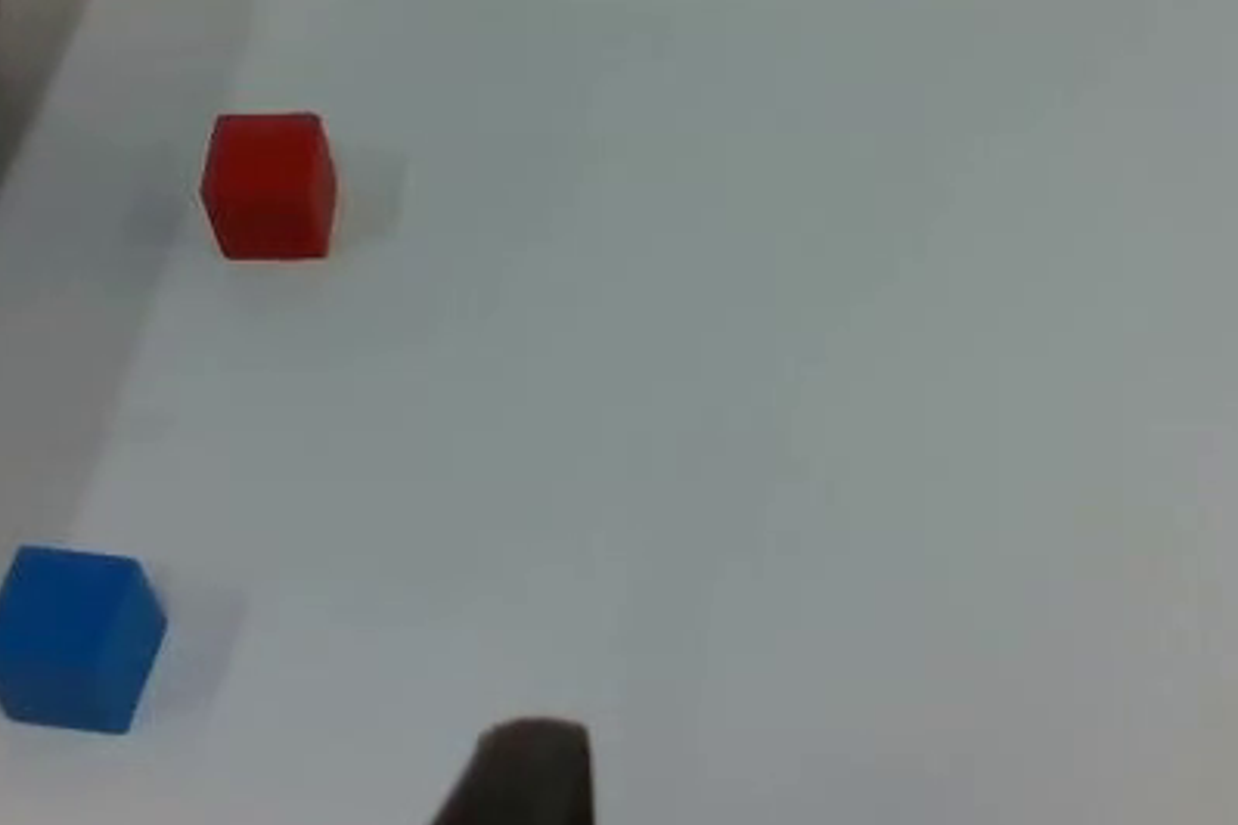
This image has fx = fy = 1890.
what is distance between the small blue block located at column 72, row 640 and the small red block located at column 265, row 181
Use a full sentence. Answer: distance from the small blue block located at column 72, row 640 to the small red block located at column 265, row 181 is roughly 14.1 centimeters
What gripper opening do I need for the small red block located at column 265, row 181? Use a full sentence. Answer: To grasp the small red block located at column 265, row 181, the gripper must open about 3.6 centimeters.
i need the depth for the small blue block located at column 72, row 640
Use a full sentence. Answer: The estimated depth of the small blue block located at column 72, row 640 from the camera is 41.4 centimeters.
